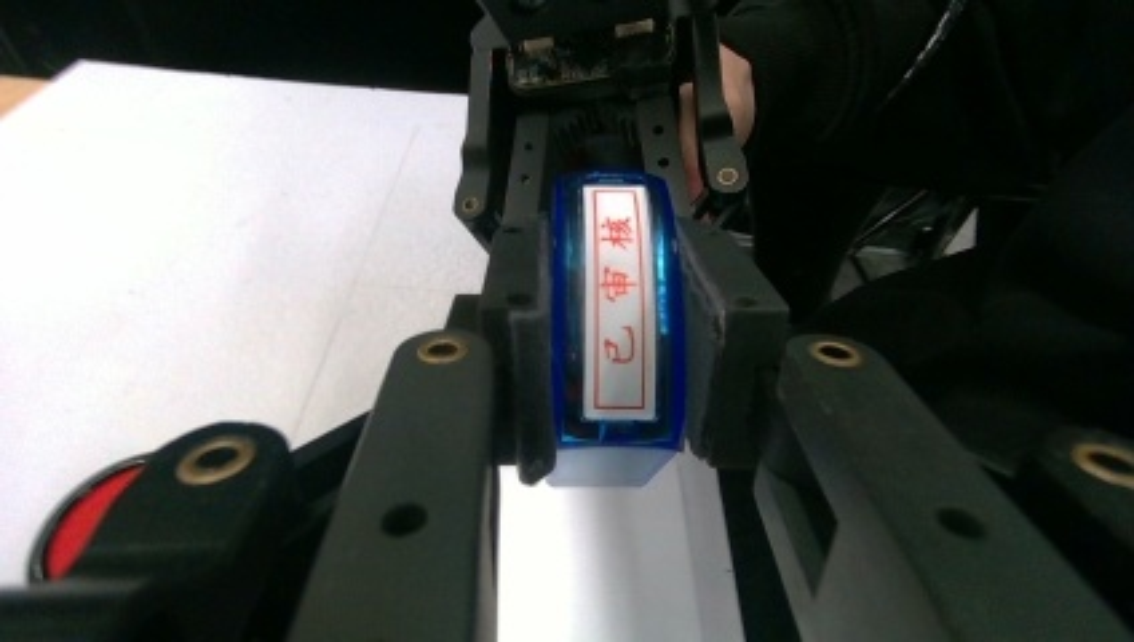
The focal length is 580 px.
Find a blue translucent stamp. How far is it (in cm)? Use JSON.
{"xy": [613, 322], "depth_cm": 10.6}
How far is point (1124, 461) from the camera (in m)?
0.064
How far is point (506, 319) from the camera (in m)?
0.086
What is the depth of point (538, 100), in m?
0.171
